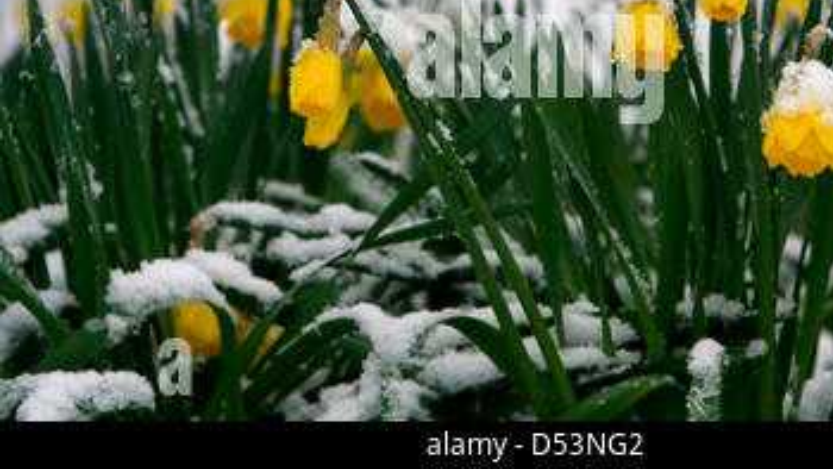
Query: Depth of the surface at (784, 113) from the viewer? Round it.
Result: 34 inches.
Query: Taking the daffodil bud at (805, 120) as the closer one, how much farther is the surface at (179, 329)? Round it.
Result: 6 inches.
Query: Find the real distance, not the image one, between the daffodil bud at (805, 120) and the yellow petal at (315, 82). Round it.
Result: 10 inches.
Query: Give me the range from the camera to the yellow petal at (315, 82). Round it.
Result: 36 inches.
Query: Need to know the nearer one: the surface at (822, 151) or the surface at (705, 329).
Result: The surface at (822, 151).
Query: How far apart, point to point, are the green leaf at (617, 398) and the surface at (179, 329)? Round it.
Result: 11 inches.
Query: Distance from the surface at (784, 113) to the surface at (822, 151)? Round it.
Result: 1 inch.
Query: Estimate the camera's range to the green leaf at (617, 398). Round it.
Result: 36 inches.
